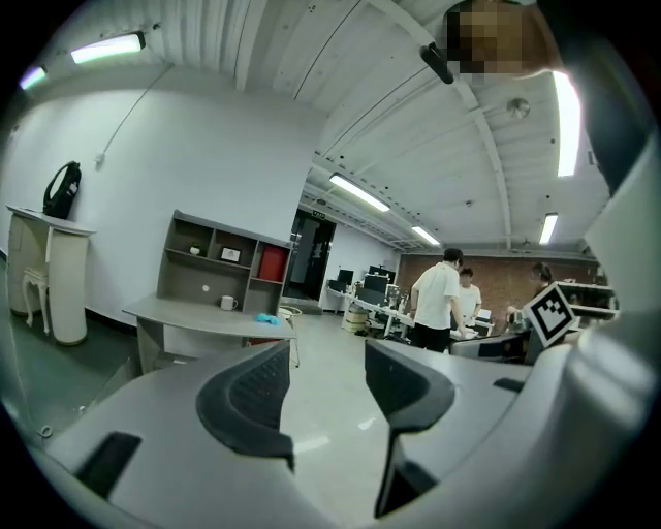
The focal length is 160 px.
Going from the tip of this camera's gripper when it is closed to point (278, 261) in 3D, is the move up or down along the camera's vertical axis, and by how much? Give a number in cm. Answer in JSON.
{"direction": "up", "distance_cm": 7.7}

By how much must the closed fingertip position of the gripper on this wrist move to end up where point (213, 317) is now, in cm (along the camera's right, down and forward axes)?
(-74.4, 28.0, 70.6)

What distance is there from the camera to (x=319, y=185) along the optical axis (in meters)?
3.010

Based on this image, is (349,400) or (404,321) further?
(404,321)

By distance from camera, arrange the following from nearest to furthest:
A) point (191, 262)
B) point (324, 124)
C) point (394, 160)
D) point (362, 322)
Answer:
point (191, 262) < point (324, 124) < point (394, 160) < point (362, 322)

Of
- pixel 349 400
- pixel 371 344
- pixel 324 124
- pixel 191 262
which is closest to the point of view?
pixel 371 344

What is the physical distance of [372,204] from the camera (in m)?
2.573

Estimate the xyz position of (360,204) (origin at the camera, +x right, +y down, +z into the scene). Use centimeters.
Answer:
(71.3, -142.9, 348.7)

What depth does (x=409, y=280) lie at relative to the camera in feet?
17.454

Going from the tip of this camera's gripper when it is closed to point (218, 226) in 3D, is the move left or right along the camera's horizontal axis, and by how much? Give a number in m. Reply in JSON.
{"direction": "left", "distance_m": 0.800}

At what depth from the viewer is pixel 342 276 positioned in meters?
4.207

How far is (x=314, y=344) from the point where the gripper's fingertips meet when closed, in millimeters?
2618

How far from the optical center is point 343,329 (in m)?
3.536

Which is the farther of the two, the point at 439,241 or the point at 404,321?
the point at 439,241

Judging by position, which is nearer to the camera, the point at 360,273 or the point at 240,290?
the point at 240,290

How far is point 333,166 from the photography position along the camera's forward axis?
2357mm

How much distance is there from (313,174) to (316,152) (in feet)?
1.762

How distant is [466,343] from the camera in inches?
6.72

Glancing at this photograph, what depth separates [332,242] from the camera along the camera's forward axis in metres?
4.657

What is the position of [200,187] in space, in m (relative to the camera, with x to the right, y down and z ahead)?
(-1.000, -0.597, 0.924)

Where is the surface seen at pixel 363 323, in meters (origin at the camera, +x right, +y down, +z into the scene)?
(0.758, 1.388, 3.476)

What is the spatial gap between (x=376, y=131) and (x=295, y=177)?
1.253m

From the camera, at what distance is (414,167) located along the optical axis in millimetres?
1985

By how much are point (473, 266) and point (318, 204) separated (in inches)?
195.47

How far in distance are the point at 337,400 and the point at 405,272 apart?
518.8cm

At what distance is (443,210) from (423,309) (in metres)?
2.639

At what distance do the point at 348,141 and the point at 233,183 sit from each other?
5.476ft
